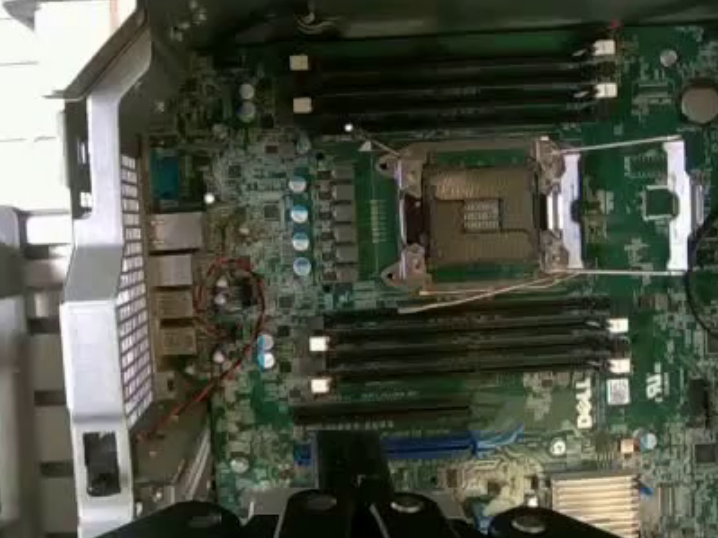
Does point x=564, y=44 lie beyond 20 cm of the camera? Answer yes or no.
yes
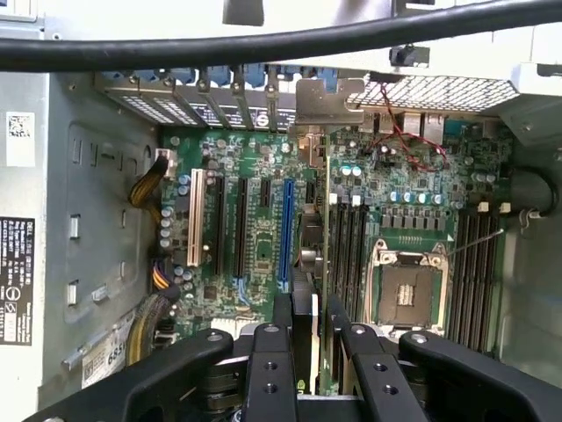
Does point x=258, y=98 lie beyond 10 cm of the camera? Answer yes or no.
yes
